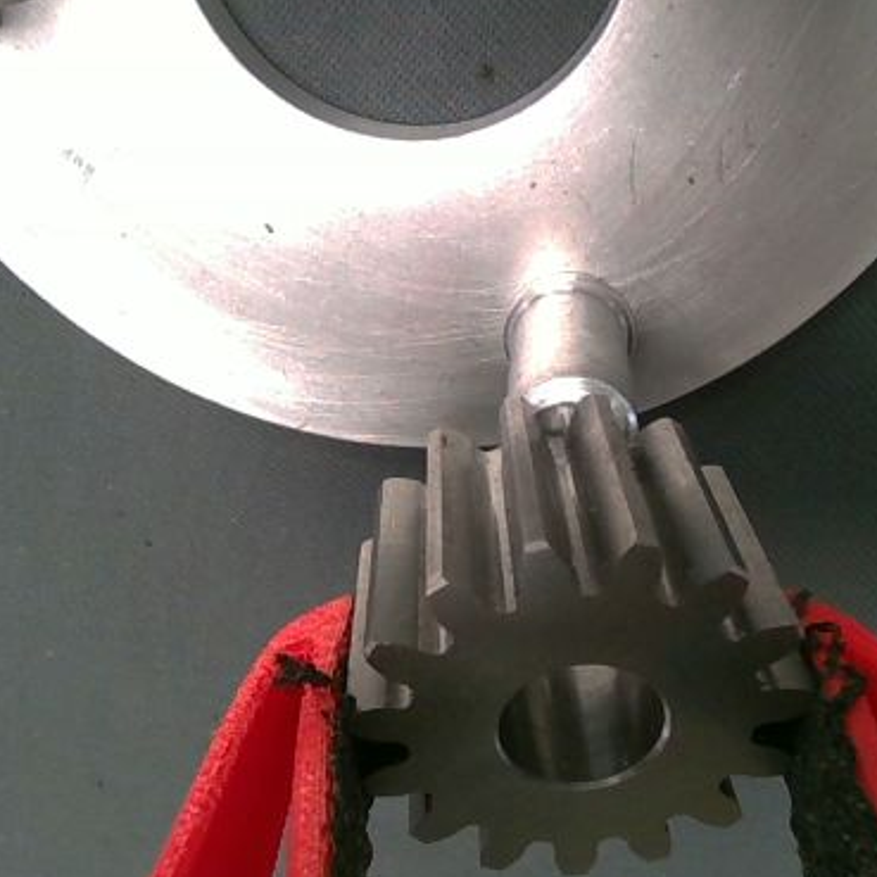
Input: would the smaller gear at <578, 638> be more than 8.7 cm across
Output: No
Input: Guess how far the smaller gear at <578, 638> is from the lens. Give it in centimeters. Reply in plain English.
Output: 7.5 cm.
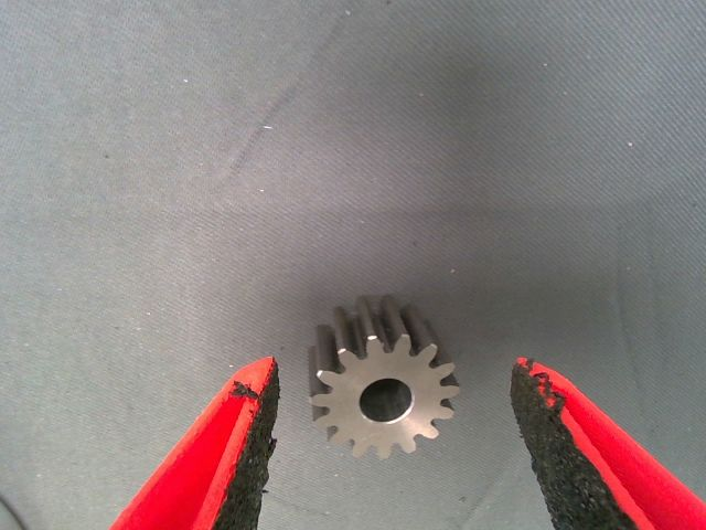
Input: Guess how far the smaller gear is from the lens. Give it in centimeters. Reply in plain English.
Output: 13.2 cm.
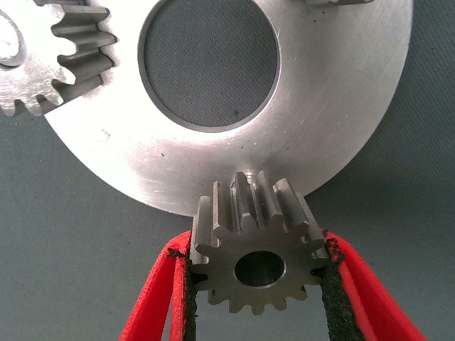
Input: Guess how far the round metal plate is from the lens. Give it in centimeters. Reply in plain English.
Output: 9.5 cm.
